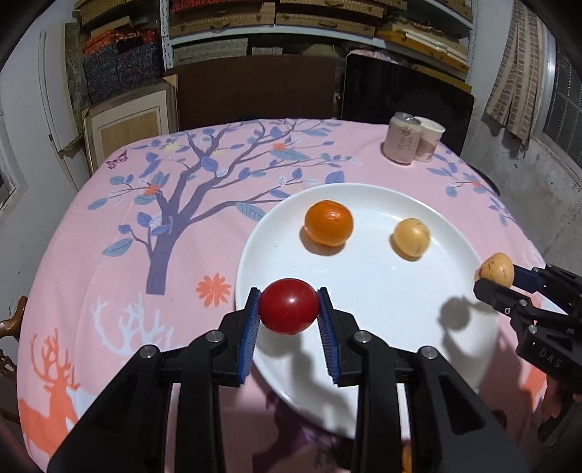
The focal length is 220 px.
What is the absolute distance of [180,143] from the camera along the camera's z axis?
1.276ft

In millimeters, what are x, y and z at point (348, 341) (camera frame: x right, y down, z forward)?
(22, 38, 75)

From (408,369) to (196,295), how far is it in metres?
0.18

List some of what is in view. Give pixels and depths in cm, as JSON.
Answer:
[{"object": "white plate", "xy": [364, 189], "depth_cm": 25.3}]

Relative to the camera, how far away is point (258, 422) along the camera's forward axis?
0.12m

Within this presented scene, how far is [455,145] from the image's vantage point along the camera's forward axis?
117.9cm

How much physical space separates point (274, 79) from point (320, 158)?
906 millimetres

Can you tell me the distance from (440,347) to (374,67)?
4.048 feet

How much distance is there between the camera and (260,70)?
0.89 meters

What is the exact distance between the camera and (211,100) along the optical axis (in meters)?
0.95

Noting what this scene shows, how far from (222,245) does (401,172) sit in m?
0.33

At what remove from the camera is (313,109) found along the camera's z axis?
1.07 meters

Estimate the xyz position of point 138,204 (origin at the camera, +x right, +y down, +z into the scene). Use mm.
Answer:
(-215, -50, 268)

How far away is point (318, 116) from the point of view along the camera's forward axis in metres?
1.10

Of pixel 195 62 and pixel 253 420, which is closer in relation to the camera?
pixel 253 420

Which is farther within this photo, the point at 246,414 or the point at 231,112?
the point at 231,112

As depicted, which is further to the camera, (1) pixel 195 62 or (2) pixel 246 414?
(1) pixel 195 62

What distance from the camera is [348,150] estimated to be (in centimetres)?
38.3
